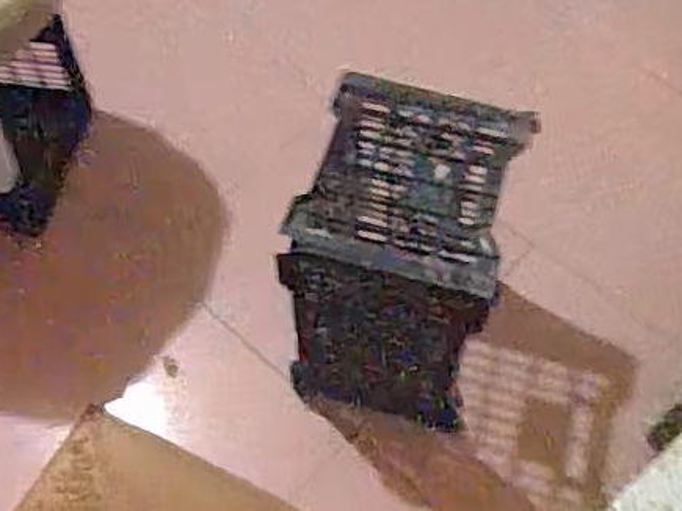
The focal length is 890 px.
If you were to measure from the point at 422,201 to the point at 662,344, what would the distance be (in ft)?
1.680

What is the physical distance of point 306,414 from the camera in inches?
53.51

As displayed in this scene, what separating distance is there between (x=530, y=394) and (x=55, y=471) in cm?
71.4

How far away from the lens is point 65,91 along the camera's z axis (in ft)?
4.298

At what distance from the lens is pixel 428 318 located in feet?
4.185

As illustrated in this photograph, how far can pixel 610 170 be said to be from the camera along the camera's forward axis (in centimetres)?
132.1

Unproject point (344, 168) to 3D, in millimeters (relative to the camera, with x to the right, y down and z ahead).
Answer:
(4, -107, 1093)

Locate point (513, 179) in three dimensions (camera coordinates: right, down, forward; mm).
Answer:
(269, -119, 1384)

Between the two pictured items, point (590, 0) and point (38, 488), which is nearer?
point (590, 0)

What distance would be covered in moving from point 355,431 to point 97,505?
38.6cm

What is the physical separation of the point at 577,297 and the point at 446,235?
0.380 m

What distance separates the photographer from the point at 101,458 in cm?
129.8

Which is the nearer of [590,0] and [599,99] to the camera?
[590,0]

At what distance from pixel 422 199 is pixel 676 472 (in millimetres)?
440

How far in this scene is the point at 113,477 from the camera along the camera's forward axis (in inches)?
50.84

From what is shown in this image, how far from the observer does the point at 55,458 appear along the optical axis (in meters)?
1.278

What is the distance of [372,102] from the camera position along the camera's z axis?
1.077 m

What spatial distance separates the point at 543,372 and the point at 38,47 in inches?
34.87

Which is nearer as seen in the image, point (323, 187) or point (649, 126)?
point (323, 187)

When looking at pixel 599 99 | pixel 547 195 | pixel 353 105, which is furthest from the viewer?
pixel 547 195

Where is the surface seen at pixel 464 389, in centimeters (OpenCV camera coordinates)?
(19.3, 20.9, 138.4)

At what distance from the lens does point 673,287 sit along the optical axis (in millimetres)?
1342

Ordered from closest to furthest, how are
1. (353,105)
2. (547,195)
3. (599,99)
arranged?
(353,105) < (599,99) < (547,195)
